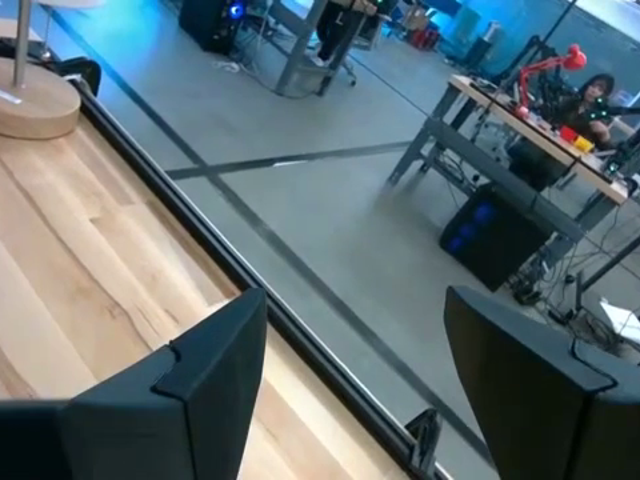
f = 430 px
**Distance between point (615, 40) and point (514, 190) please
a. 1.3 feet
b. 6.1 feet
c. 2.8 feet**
b.

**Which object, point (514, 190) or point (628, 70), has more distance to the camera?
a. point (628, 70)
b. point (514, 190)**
a.

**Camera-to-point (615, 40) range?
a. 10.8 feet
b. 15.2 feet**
a.

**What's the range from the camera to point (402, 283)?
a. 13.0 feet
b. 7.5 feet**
b.

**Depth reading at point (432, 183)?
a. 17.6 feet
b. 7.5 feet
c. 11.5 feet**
c.

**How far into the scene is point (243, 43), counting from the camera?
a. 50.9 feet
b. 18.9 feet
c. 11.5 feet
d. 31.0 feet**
c.

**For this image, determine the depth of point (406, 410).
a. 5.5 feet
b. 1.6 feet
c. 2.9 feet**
a.

